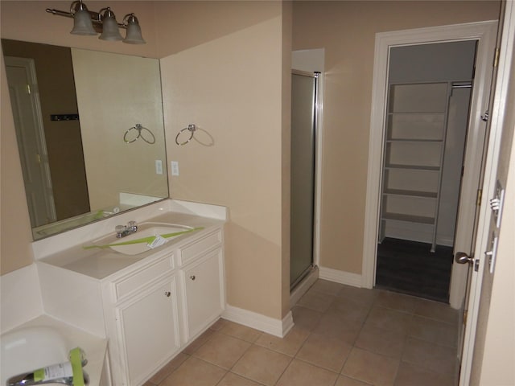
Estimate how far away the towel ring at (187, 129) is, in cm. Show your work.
Edges: (175, 143), (197, 127)
Physical size ≈ 19.4 cm
Size in the image = √((197 - 175)² + (143 - 127)²) = 27 px
Focal length ≈ 370 px
Depth = focal length · physical size / size in the image = 370 · 19.4 / 27 = 265.9 cm
